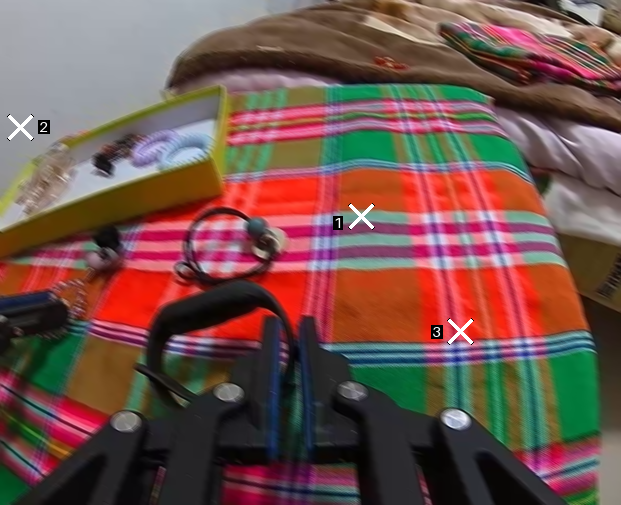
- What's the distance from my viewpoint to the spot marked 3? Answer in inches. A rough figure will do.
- 5 in
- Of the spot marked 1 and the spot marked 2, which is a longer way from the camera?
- the spot marked 2
